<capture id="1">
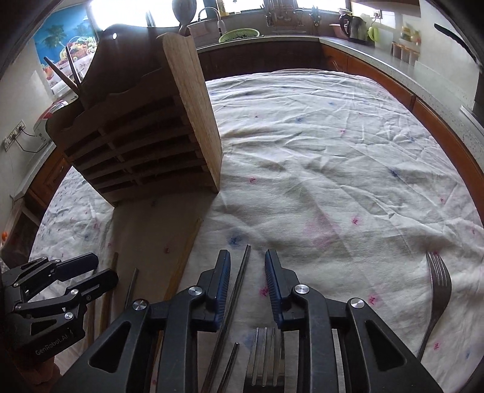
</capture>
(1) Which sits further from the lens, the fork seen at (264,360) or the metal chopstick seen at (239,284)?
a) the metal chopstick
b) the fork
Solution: a
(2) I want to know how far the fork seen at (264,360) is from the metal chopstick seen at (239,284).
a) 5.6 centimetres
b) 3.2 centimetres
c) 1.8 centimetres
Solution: a
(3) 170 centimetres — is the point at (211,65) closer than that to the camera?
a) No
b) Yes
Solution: b
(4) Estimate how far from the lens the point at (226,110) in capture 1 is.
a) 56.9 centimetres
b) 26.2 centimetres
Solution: b
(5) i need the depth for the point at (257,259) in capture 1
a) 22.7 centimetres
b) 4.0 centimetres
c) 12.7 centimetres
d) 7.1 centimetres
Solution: c
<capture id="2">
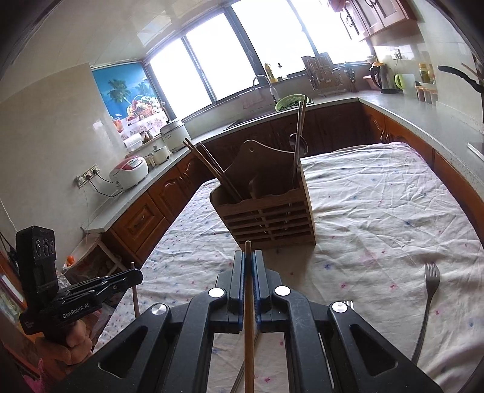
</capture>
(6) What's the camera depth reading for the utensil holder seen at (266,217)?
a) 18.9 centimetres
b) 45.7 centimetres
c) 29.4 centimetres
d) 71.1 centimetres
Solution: c
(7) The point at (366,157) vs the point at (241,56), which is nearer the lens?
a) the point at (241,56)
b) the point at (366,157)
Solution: b
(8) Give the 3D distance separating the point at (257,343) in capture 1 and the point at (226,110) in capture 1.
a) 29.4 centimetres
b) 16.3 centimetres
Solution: a
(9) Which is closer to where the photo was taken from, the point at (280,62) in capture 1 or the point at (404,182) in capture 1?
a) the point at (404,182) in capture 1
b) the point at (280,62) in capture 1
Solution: a
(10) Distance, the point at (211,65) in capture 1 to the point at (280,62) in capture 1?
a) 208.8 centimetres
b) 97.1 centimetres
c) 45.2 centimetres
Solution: c
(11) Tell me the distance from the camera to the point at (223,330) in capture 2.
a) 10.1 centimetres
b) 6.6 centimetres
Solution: b
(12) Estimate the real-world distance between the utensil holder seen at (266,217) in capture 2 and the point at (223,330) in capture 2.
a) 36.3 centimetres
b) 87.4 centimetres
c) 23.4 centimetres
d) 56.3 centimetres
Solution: c
